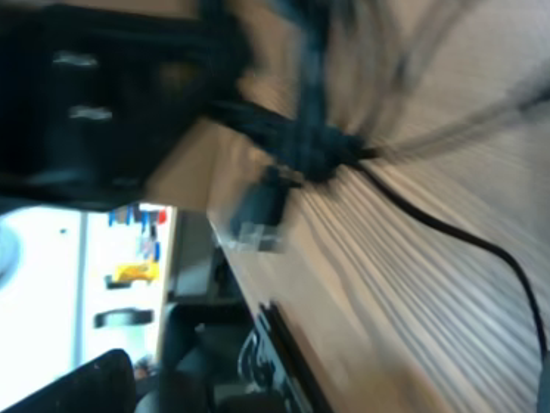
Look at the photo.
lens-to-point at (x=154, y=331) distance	2.4 m
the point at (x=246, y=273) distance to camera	0.7 m
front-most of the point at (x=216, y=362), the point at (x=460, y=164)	the point at (x=460, y=164)
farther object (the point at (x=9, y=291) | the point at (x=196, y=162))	the point at (x=9, y=291)
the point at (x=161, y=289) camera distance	2.3 m
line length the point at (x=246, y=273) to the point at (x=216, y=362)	1.8 m
